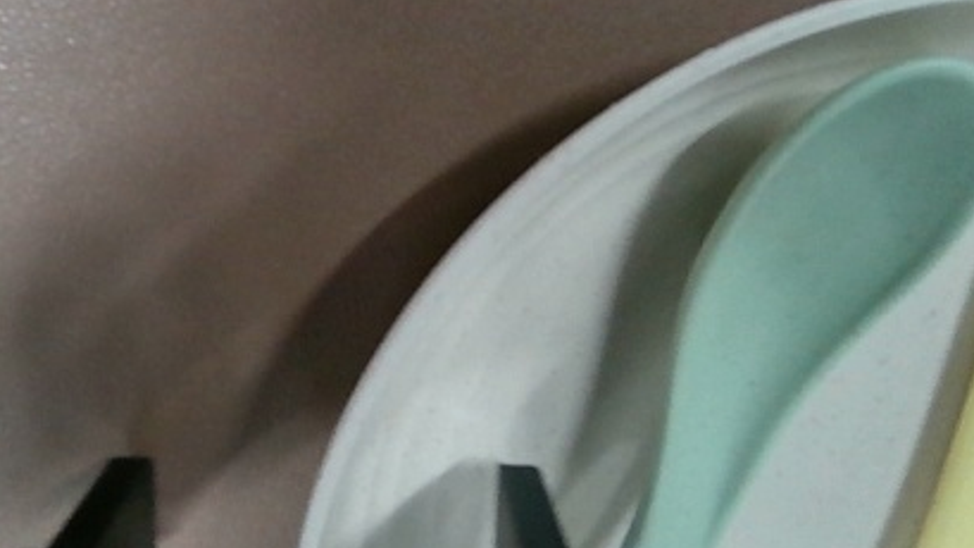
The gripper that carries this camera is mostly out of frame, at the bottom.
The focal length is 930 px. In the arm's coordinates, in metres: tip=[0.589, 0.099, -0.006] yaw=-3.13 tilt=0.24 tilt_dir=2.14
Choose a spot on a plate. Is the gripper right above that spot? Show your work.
Plate: pixel (529, 349)
Going straight down, the gripper lands at: (323, 540)
Error right in the picture: about 0.034 m
Error up in the picture: about 0.038 m
Picture right, in the arm's axes = (cos(yaw), sin(yaw)) = (cos(-3.13), sin(-3.13)) = (-1.000, -0.012)
Picture up, in the arm's axes = (-sin(yaw), cos(yaw)) = (0.012, -1.000)
Move = error right * picture right + error up * picture up = 0.034 * (-1.000, -0.012) + 0.038 * (0.012, -1.000) = (-0.034, -0.038) m
Target = tip + move = (0.589, 0.099) + (-0.034, -0.038) = (0.555, 0.061) m
Distance to move = sqrt((-0.034)^2 + (-0.038)^2) = 0.051 m
Lined up (within 0.02 m)? 0.051 >= 0.02, so no
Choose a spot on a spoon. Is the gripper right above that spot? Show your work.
Spoon: pixel (858, 198)
Going straight down, the gripper lands at: (323, 540)
Error right in the picture: about 0.080 m
Error up in the picture: about 0.065 m
Picture right, in the arm's axes = (cos(yaw), sin(yaw)) = (cos(-3.13), sin(-3.13)) = (-1.000, -0.012)
Picture up, in the arm's axes = (-sin(yaw), cos(yaw)) = (0.012, -1.000)
Move = error right * picture right + error up * picture up = 0.080 * (-1.000, -0.012) + 0.065 * (0.012, -1.000) = (-0.079, -0.066) m
Target = tip + move = (0.589, 0.099) + (-0.079, -0.066) = (0.510, 0.033) m
Distance to move = sqrt((-0.079)^2 + (-0.066)^2) = 0.103 m
Lined up (within 0.02 m)? 0.103 >= 0.02, so no
